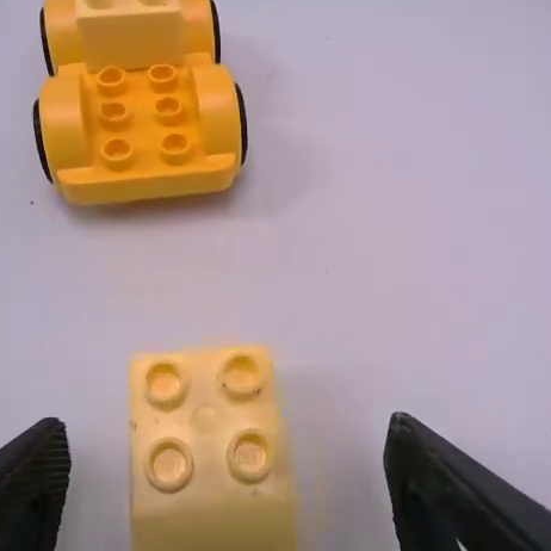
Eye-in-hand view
Input: How far from the tips of my gripper is the pale yellow block located at (131, 32)?
Options: 8.6 in | 15.5 in | 4.8 in | 2.7 in
Output: 4.8 in
Input: How far does the loose yellow four-stud lego block located at (210, 457) sit to either side of the jaws?
Output: 0.1 in left.
